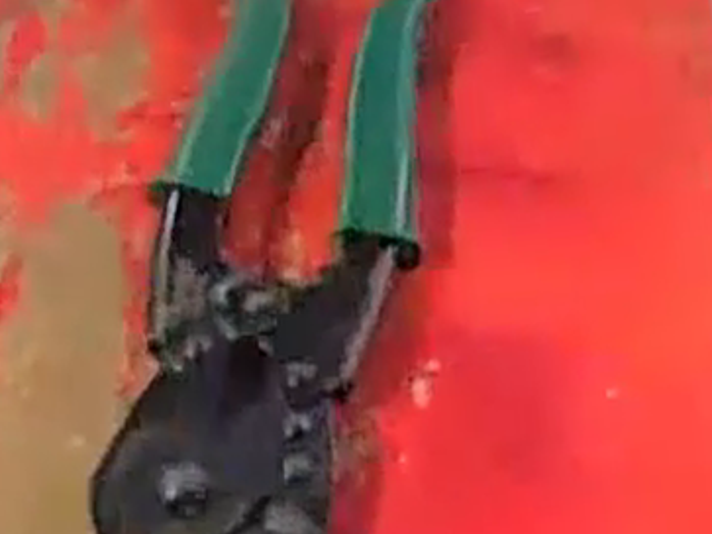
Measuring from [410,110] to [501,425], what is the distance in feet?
0.32

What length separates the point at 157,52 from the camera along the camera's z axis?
0.46m

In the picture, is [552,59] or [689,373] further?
[552,59]

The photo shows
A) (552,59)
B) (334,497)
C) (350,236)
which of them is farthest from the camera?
(552,59)

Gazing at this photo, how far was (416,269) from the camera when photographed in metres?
0.41

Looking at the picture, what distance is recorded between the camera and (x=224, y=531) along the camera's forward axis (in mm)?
351

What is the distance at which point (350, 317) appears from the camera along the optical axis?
395 mm

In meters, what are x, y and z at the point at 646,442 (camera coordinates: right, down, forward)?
(0.069, 0.042, 0.402)

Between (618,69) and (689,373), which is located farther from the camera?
(618,69)

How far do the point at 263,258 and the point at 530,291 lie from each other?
6.9 cm

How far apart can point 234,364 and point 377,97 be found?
105 mm

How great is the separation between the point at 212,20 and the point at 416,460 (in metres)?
0.16

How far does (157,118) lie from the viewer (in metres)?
0.44

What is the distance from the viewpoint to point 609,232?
1.445ft

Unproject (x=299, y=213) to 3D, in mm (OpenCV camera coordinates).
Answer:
(-15, -14, 425)

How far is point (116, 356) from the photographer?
0.39 meters

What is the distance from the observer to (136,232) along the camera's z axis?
0.42 meters

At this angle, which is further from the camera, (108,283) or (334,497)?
(108,283)

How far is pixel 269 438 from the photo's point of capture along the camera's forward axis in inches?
14.38

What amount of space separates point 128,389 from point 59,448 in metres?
0.03

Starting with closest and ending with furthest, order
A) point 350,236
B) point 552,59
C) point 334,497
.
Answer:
point 334,497 < point 350,236 < point 552,59

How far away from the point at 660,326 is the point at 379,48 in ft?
0.36

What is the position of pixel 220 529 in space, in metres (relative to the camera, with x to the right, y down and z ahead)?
(-0.030, 0.058, 0.352)
